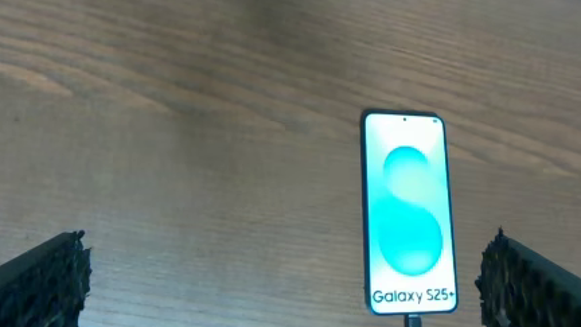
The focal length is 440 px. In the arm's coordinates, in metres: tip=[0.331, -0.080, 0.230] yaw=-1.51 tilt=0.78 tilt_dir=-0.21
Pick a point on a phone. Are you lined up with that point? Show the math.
Phone: at (409, 246)
Going straight down, the gripper lands at: (202, 241)
Error right in the image ≈ 0.161 m
Error up in the image ≈ -0.002 m
Image right, in the arm's axes = (cos(yaw), sin(yaw)) = (cos(-1.51), sin(-1.51)) = (0.061, -0.998)
Image up, in the arm's axes = (-sin(yaw), cos(yaw)) = (0.998, 0.061)
Move = error right × image right + error up × image up = 0.161 × (0.061, -0.998) + (-0.002) × (0.998, 0.061) = (0.008, -0.161) m
Target = tip + move = (0.331, -0.080) + (0.008, -0.161) = (0.339, -0.241) m
Distance to move = √(0.008² + (-0.161)²) = 0.161 m
Lined up (within 0.02 m)? 0.161 ≥ 0.02, so no
